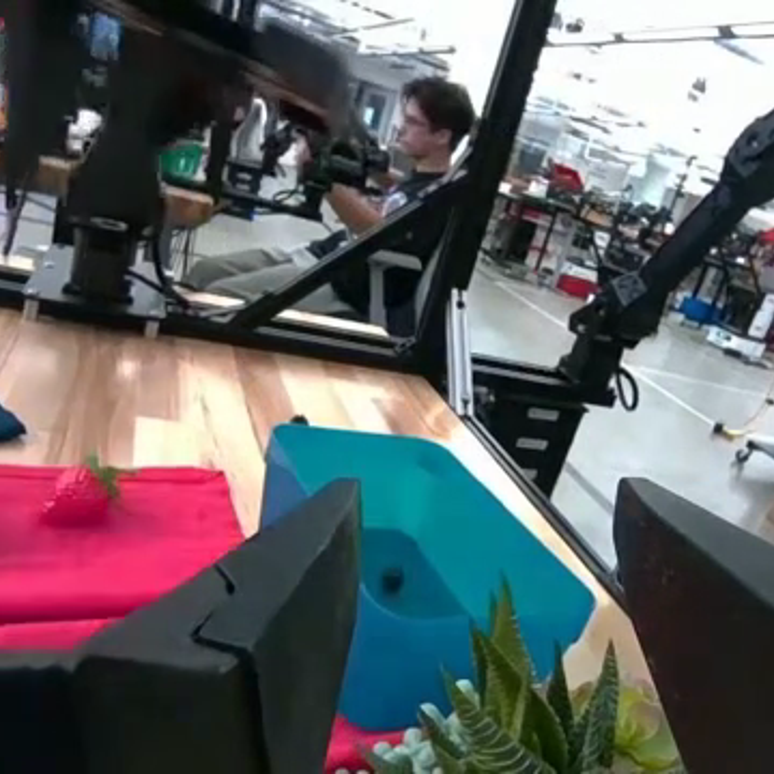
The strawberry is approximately 3 cm in width.
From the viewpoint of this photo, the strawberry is 39 cm away.
